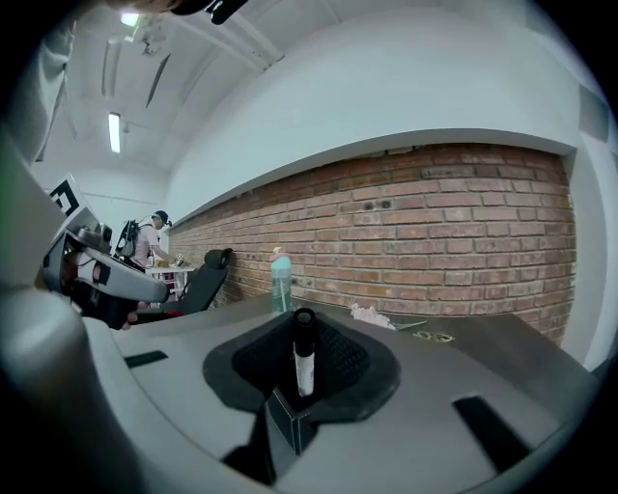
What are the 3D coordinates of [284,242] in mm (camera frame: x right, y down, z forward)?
(-129, -2, 821)

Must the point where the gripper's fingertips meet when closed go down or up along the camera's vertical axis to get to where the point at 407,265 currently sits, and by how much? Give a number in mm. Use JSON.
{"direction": "down", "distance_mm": 35}

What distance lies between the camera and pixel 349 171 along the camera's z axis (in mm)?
629

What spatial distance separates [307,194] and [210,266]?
92.1 centimetres

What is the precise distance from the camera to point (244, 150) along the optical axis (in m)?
0.866

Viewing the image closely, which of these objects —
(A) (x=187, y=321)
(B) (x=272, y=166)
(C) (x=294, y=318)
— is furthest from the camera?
(B) (x=272, y=166)

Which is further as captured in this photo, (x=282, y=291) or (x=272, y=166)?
(x=272, y=166)

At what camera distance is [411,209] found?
0.492 m

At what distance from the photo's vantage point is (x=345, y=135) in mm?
502

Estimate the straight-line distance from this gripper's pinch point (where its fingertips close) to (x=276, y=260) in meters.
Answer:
0.449

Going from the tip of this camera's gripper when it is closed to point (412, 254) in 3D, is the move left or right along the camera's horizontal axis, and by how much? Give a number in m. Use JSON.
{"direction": "right", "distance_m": 0.411}

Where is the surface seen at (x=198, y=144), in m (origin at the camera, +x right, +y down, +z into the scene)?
(-1.591, -1.449, 1.600)

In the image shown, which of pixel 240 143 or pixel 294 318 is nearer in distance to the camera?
pixel 294 318

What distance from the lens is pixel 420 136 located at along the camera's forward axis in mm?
381

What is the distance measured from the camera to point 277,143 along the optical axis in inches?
27.56

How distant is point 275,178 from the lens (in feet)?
2.621

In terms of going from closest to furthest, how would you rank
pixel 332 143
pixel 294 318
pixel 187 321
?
pixel 294 318
pixel 187 321
pixel 332 143

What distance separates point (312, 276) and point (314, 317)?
625mm

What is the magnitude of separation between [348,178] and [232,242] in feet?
3.216

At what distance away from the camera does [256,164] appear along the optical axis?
78.2cm

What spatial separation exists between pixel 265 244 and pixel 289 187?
0.380m

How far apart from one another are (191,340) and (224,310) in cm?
24.4

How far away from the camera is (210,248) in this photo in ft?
4.415

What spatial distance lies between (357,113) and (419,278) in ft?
2.326

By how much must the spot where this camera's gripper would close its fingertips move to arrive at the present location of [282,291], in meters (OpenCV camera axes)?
(-0.089, 0.138, 0.442)

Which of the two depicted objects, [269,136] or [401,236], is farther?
[269,136]

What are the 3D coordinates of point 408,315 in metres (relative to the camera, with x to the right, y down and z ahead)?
(0.401, 0.284, 0.473)
